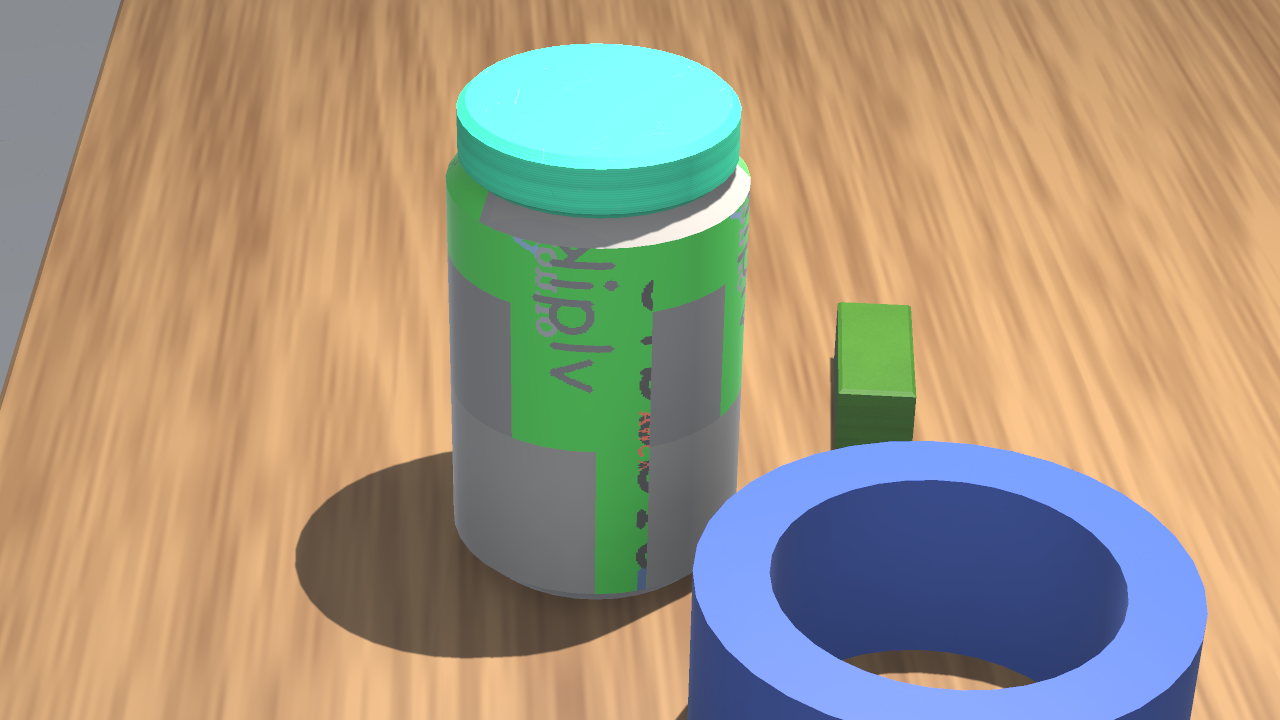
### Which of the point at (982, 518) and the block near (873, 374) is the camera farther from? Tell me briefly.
The block near (873, 374) is farther.

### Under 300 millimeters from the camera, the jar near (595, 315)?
no

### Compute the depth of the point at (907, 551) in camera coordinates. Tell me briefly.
It's 574 millimeters away.

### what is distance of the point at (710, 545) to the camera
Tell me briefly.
Roughly 541 millimeters.

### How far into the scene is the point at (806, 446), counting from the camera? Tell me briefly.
It's about 665 millimeters away.

